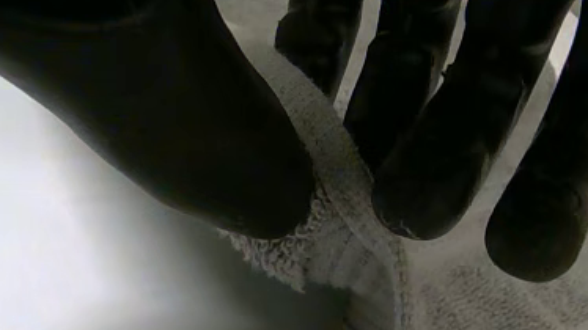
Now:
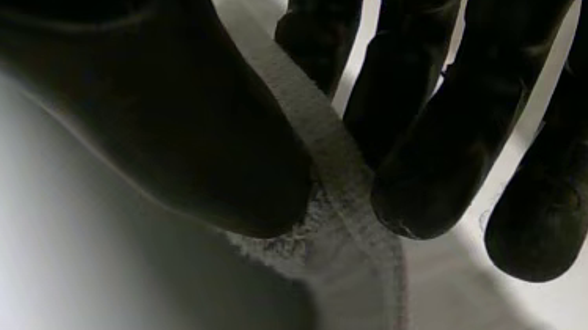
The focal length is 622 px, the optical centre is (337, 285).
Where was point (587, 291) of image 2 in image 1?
out of view
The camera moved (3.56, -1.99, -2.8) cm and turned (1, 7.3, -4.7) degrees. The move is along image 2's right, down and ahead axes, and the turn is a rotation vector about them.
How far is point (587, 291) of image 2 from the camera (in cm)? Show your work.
In image 1: out of view, so can't triangulate
Estimated depth ≈ 57.0 cm
